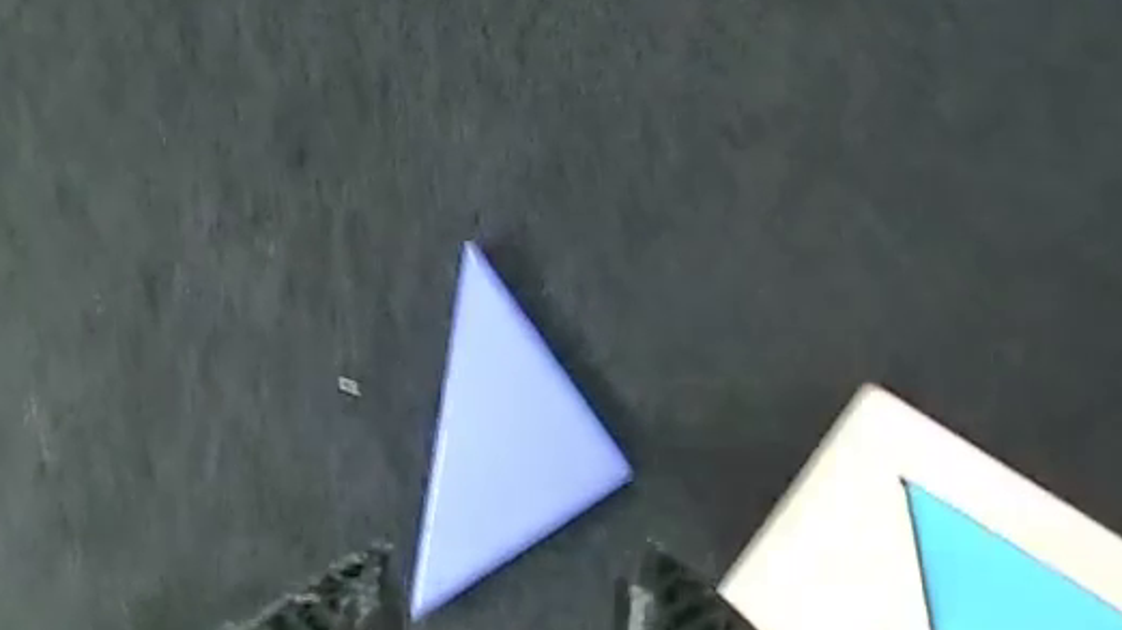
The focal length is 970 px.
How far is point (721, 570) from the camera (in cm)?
18.5
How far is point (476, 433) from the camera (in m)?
0.187
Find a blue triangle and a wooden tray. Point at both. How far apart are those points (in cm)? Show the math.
Blue triangle: at (508, 437), depth ≈ 18.6 cm
Wooden tray: at (822, 555), depth ≈ 17.5 cm
Offset in the image plane ≈ 5.9 cm
Depth offset = 18.6 − 17.5 = 1.1 cm
Total distance = √(offset in the image plane² + depth offset²) = √(5.9² + 1.1²) = 6.0 cm
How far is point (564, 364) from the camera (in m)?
0.186
